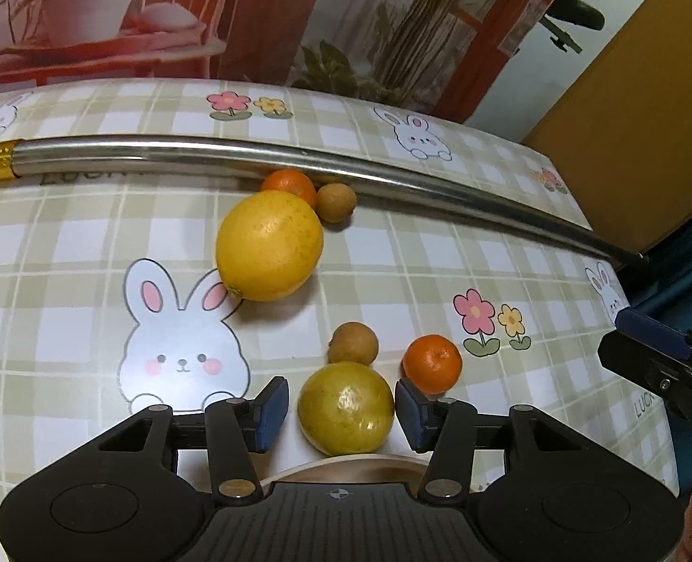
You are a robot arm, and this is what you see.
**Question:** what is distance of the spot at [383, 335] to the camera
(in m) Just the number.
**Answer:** 0.22

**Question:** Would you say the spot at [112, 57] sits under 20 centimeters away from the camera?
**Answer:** nope

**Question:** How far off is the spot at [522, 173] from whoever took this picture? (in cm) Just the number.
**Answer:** 43

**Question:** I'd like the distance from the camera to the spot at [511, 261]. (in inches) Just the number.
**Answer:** 12

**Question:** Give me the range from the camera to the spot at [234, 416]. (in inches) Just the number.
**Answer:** 4

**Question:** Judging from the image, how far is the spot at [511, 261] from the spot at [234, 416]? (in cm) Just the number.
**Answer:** 30

